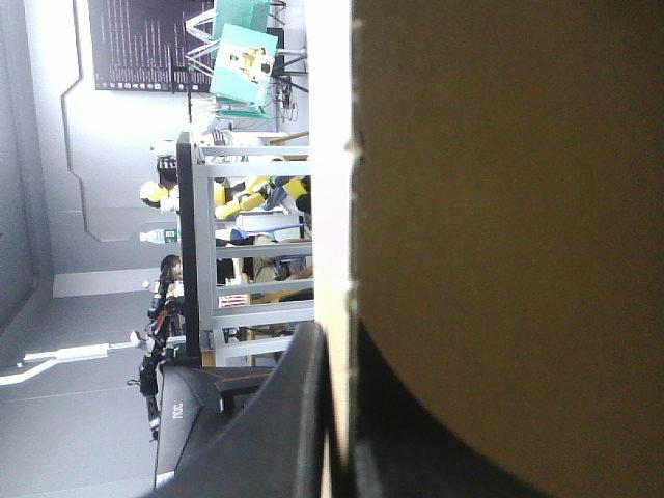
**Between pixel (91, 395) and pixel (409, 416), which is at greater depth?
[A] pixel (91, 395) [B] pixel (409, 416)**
[A]

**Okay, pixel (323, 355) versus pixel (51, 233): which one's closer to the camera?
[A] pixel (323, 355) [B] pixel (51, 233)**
[A]

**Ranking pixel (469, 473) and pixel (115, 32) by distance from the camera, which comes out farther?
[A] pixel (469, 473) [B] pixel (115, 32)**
[B]

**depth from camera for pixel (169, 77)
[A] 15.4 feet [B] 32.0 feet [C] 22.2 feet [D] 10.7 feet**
[A]

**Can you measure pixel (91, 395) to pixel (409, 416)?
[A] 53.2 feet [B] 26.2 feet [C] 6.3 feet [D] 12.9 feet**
[D]

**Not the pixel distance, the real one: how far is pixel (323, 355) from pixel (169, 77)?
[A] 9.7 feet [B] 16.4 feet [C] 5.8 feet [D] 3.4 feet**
[B]

